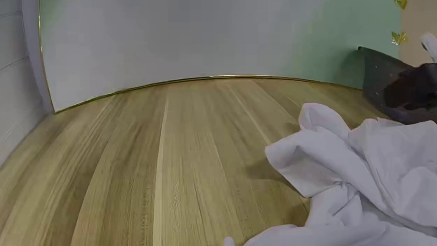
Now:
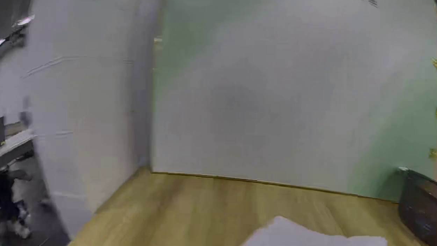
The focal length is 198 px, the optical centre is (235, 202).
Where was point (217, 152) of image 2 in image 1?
[115, 62]
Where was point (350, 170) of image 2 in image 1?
[292, 50]
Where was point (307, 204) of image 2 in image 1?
[236, 90]
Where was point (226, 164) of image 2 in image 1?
[129, 72]
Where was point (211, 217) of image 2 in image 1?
[99, 129]
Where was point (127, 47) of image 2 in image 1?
out of view
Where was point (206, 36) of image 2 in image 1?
out of view
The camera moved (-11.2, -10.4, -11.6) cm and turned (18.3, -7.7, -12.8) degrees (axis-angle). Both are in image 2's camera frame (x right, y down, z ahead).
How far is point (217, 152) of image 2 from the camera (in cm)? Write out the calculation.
Match in image 1: (115, 62)
Lens distortion: too large to triangulate
Estimated depth: about 58.3 cm
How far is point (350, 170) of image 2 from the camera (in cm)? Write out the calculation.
Match in image 1: (292, 50)
Lens distortion: too large to triangulate
Estimated depth: about 61.2 cm
